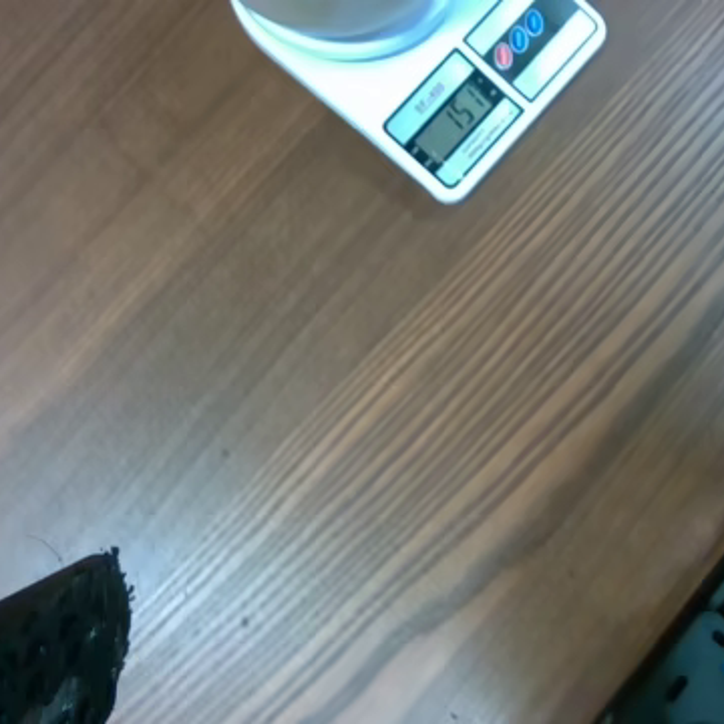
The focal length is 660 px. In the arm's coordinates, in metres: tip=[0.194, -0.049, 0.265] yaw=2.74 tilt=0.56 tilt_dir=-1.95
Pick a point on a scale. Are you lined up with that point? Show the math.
Scale: at (441, 83)
Spot straight below the gripper: (447, 475)
Error right in the picture ≈ -0.007 m
Error up in the picture ≈ 0.226 m
Picture right, in the arm's axes = (cos(yaw), sin(yaw)) = (cos(2.74), sin(2.74)) = (-0.920, 0.391)
Picture up, in the arm's axes = (-sin(yaw), cos(yaw)) = (-0.391, -0.920)
Move = error right · picture right + error up · picture up = -0.007 · (-0.920, 0.391) + 0.226 · (-0.391, -0.920) = (-0.082, -0.211) m
Target = tip + move = (0.194, -0.049) + (-0.082, -0.211) = (0.112, -0.260) m
Length of the move = √((-0.082)² + (-0.211)²) = 0.226 m
Lined up (within 0.02 m)? 0.226 ≥ 0.02, so no
